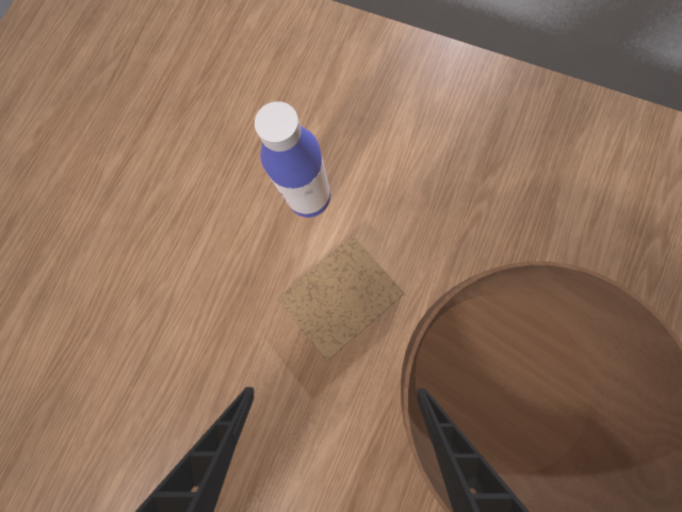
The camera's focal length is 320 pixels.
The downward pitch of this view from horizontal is 80°.
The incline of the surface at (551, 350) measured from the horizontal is 0°.
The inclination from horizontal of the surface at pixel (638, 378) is 77°.
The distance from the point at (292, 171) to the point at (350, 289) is 13.2 cm.
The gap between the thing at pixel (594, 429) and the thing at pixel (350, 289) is 2.9 cm.
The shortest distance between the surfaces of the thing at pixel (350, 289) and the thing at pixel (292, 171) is 4.5 cm.
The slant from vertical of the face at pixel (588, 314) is 18°.
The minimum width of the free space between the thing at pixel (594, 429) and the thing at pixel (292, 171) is 14.5 cm.
